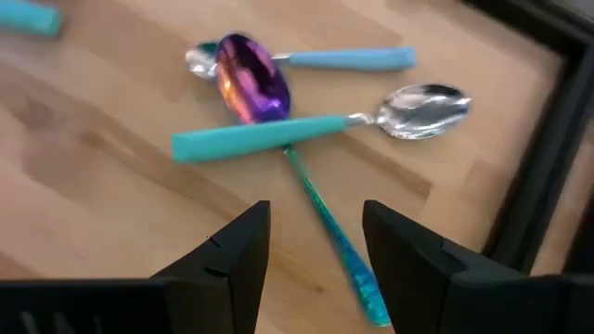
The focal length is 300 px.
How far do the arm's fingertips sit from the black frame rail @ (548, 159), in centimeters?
Looks like 18.7 cm.
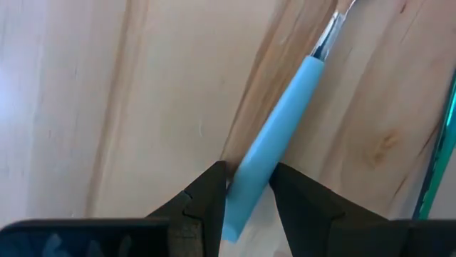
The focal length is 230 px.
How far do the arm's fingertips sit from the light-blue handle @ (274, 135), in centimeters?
Looks like 2.6 cm.
